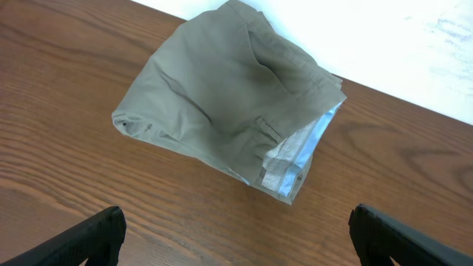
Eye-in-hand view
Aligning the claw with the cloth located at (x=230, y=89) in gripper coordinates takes 0.011 m left and 0.027 m down.
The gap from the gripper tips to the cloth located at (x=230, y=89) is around 0.279 m.
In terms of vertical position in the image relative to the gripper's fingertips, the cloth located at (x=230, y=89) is further up.
